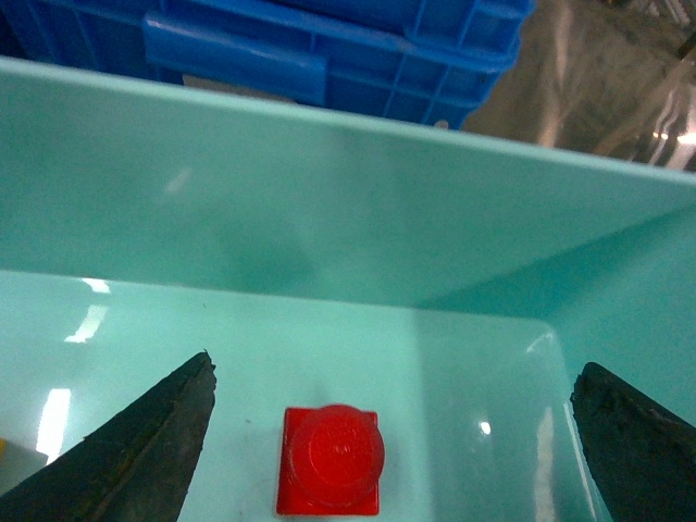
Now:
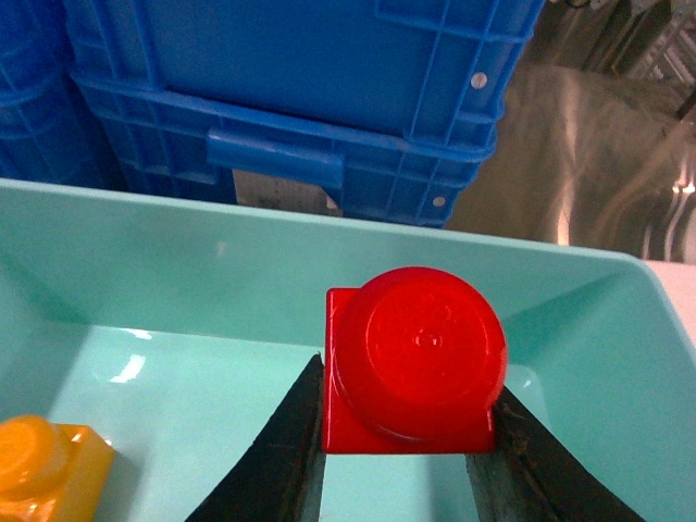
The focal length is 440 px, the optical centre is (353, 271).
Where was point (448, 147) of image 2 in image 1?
[461, 51]
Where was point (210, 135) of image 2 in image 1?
[147, 21]
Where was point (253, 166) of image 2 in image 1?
[208, 69]
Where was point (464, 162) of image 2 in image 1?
[480, 73]
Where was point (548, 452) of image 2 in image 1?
on the gripper
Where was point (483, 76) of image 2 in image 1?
out of view
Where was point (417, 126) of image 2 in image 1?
[423, 20]
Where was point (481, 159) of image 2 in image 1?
[500, 69]
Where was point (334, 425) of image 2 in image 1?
moved
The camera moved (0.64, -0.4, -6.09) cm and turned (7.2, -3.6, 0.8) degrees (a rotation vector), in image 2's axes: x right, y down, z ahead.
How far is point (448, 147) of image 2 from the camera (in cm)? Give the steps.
Same point in image 1: (461, 51)
Lens distortion: small
Corrected for the turn = (461, 51) rotated by (-7.2, 3.6, -0.8) degrees = (482, 112)
Shift in y = 112 - 147 = -35 px
Pixels from centre = 112 - 271 = -159 px
Depth = (focal length * move down - pixels from centre * move ahead) / shift = (440 * (-0.4) - (-159) * (-6.09)) / (-35) = (-176 - 968.31) / (-35) = -1144.31 / (-35) = 32.7 cm
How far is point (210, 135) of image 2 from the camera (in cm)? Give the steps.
Same point in image 1: (147, 21)
Lens distortion: small
Corrected for the turn = (147, 21) rotated by (-7.2, 3.6, -0.8) degrees = (188, 97)
Shift in y = 97 - 135 = -38 px
Pixels from centre = 97 - 271 = -174 px
Depth = (focal length * move down - pixels from centre * move ahead) / shift = (440 * (-0.4) - (-174) * (-6.09)) / (-38) = (-176 - 1059.66) / (-38) = -1235.66 / (-38) = 32.5 cm
